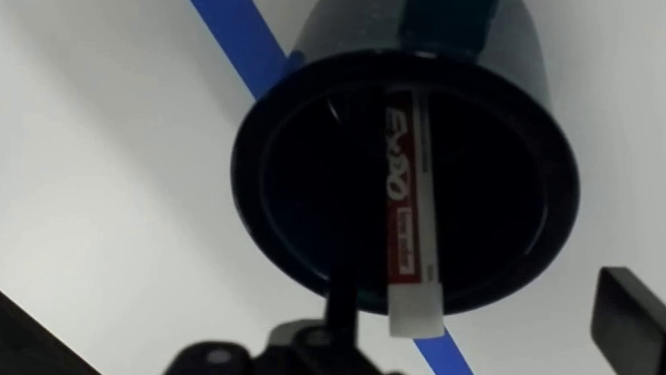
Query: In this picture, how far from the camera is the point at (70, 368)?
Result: around 2.124 meters
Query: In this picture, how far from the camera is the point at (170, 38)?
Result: around 0.271 meters
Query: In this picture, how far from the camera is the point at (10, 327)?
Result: around 2.027 meters
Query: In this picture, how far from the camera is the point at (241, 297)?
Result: around 0.371 meters
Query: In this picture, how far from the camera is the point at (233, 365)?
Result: around 0.111 meters
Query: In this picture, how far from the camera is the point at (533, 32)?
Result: around 0.221 meters
